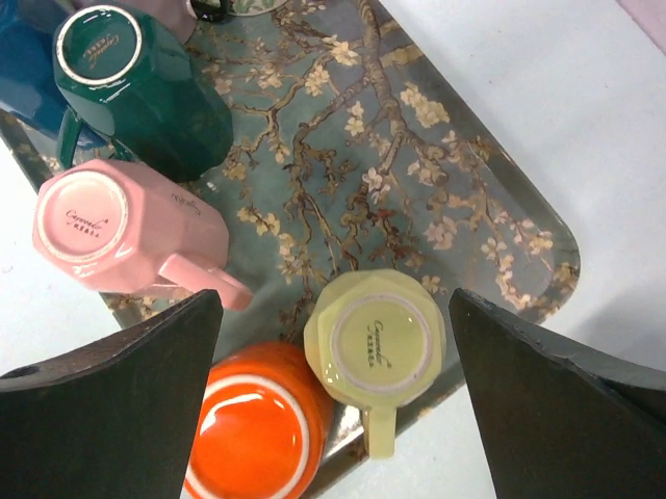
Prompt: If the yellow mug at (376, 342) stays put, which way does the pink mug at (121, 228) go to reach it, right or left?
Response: right

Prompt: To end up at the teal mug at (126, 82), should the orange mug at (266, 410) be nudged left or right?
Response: left

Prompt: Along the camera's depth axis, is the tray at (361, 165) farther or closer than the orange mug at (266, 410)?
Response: farther

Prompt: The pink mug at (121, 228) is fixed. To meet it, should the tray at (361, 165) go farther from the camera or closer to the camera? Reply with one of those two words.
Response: closer

